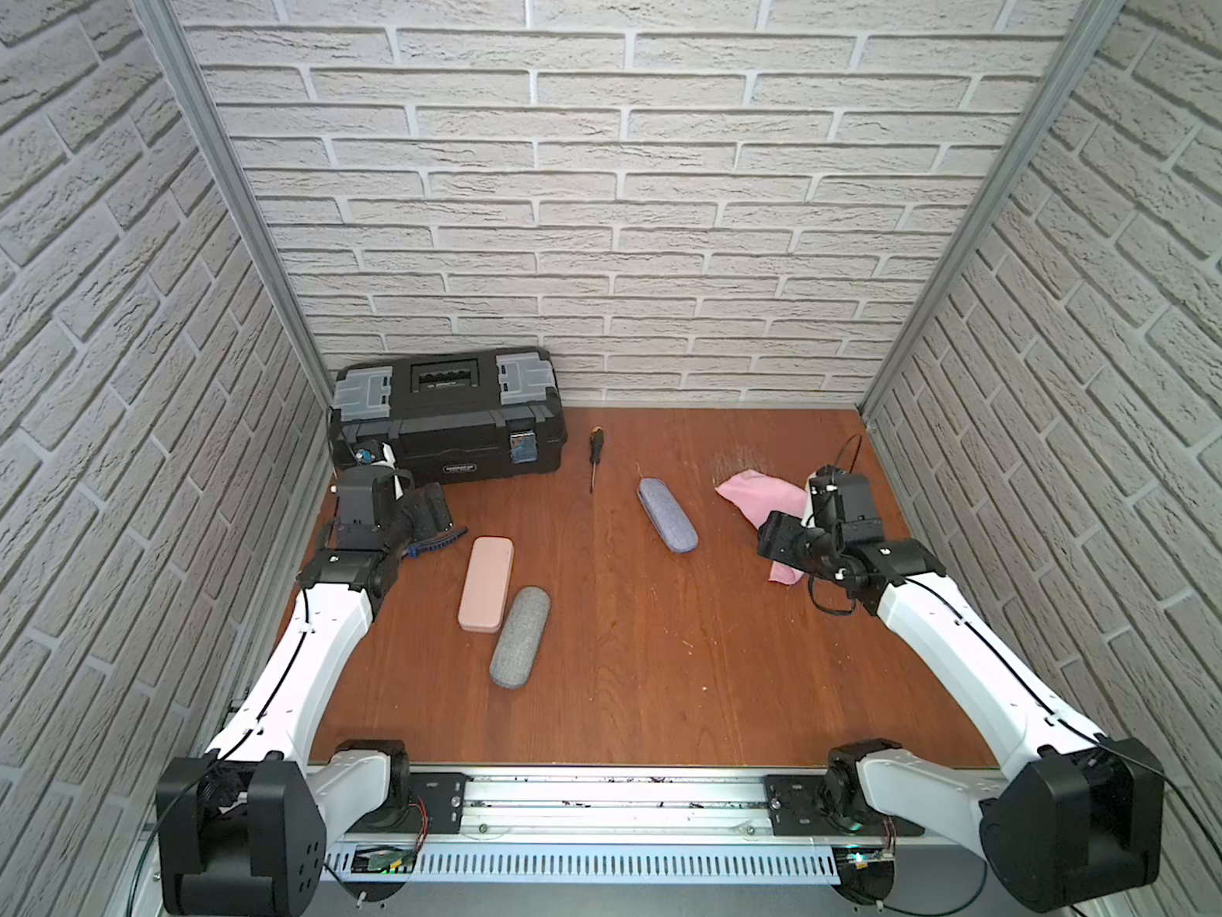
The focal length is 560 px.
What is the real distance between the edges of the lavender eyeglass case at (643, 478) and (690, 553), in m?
0.163
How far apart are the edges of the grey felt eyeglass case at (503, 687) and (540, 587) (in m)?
0.163
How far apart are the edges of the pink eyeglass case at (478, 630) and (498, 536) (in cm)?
16.8
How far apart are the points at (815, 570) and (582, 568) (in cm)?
40.3
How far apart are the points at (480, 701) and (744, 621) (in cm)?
43.9
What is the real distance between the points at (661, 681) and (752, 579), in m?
0.246
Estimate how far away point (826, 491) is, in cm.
65.0
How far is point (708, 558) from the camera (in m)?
0.999
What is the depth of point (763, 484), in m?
1.051
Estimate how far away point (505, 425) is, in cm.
97.4
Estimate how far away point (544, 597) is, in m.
0.926
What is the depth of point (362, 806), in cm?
59.1
